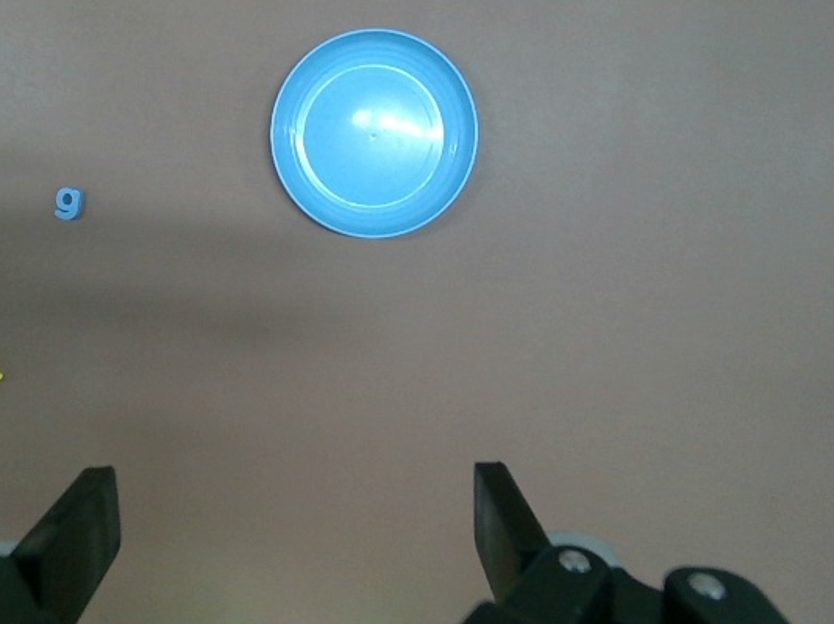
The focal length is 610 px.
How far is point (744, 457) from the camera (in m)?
0.63
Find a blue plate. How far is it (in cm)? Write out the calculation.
Location: (374, 117)
Opposite edges: (270, 134), (477, 134)
Apparent span = 477 - 270 = 207 px
True span ≈ 19.7 cm
Distance = focal length * true span / apparent span = 610 * 19.7 / 207 = 58.1 cm
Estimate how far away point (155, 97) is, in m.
0.60
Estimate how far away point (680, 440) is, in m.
0.63
